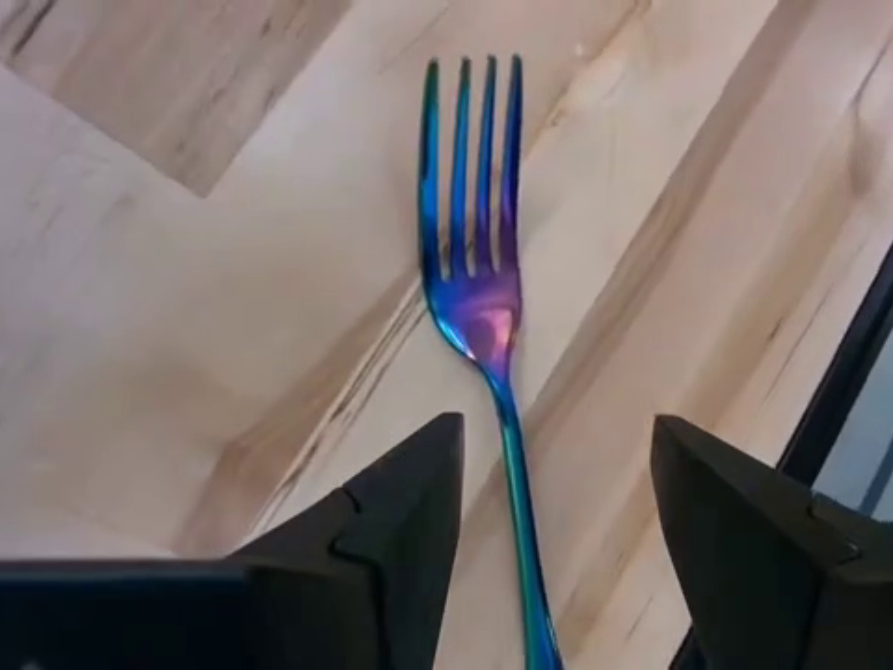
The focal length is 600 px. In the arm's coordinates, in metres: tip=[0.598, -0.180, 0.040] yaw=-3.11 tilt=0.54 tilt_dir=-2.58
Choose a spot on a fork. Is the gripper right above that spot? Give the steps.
Fork: at (480, 319)
Spot straight below the gripper: (474, 404)
Offset right in the image ≈ 0.002 m
Offset up in the image ≈ 0.021 m
Image right, in the arm's axes = (cos(yaw), sin(yaw)) = (cos(-3.11), sin(-3.11)) = (-1.000, -0.032)
Image up, in the arm's axes = (-sin(yaw), cos(yaw)) = (0.032, -1.000)
Move = offset right · image right + offset up · image up = 0.002 · (-1.000, -0.032) + 0.021 · (0.032, -1.000) = (-0.001, -0.021) m
Goal = tip + move = (0.598, -0.180) + (-0.001, -0.021) = (0.597, -0.201) m
Distance to move = √((-0.001)² + (-0.021)²) = 0.021 m
Lined up (within 0.02 m)? 0.021 ≥ 0.02, so no
